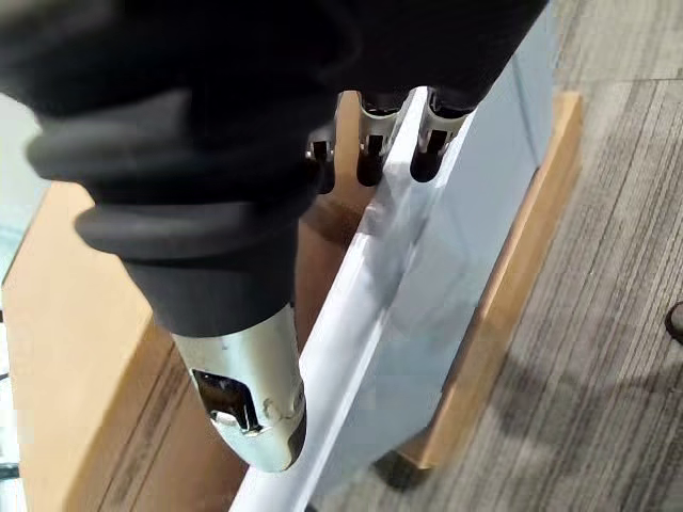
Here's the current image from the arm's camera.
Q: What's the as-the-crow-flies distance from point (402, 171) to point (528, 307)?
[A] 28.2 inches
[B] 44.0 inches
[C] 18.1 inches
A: [C] 18.1 inches
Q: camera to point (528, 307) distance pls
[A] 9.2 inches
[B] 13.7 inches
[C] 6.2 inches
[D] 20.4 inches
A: [D] 20.4 inches
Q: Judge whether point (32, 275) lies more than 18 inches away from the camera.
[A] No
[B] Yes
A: [A] No
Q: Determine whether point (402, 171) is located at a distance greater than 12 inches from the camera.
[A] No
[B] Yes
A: [A] No
